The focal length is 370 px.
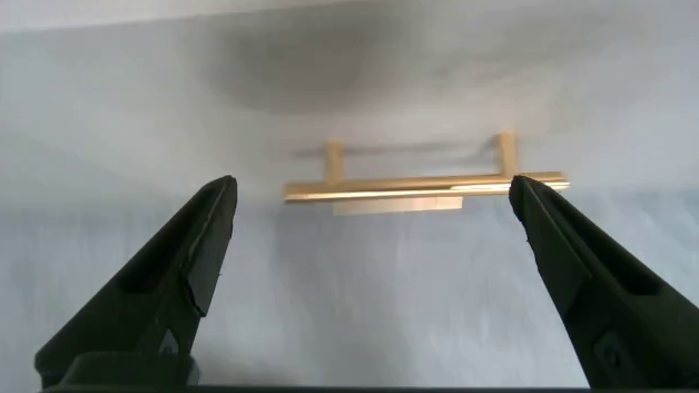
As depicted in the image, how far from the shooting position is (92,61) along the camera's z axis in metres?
0.18

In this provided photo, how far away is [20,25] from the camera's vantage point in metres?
0.16

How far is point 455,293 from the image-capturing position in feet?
1.55

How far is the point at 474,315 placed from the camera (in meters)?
0.47

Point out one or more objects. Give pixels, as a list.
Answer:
- drawer handle (440, 186)
